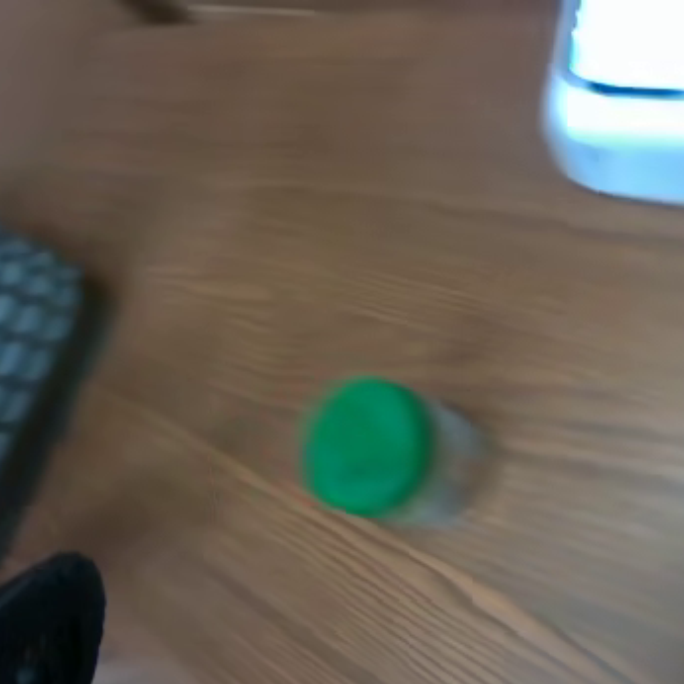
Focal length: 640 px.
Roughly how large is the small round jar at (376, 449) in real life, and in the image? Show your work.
Actual size: about 9.2 cm
Edge pixels: (306, 426), (471, 481)
Apparent size = sqrt((471 - 306)^2 + (481 - 426)^2) = 174 px
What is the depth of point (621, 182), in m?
0.353
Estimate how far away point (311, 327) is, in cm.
45.6
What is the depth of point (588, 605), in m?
0.312
